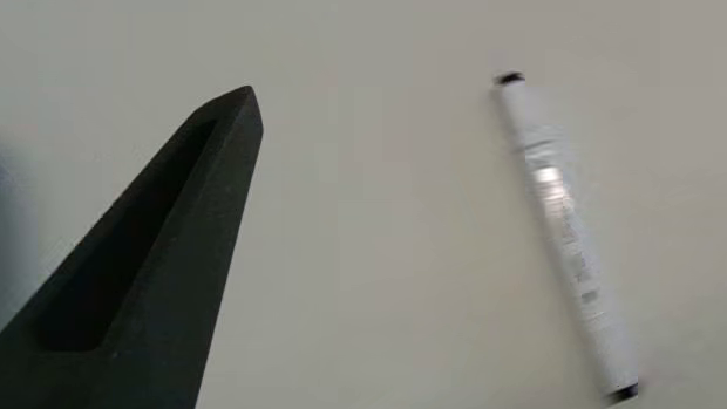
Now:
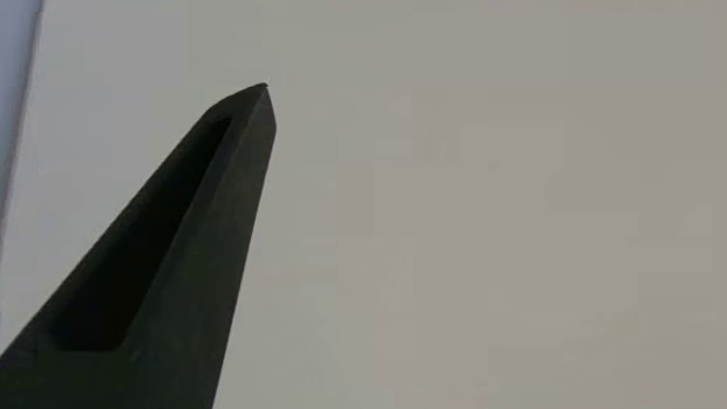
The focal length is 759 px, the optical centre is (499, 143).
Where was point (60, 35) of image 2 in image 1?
out of view
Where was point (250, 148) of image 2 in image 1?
on the gripper
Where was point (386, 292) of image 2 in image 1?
out of view
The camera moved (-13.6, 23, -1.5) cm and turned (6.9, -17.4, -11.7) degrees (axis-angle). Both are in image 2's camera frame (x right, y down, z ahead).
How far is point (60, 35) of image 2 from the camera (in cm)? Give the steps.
Same point in image 1: out of view, so can't triangulate
Estimated depth ≈ 43.3 cm
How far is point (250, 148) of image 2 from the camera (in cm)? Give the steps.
Same point in image 1: it moves with the camera, so can't triangulate
Estimated depth ≈ 11.0 cm
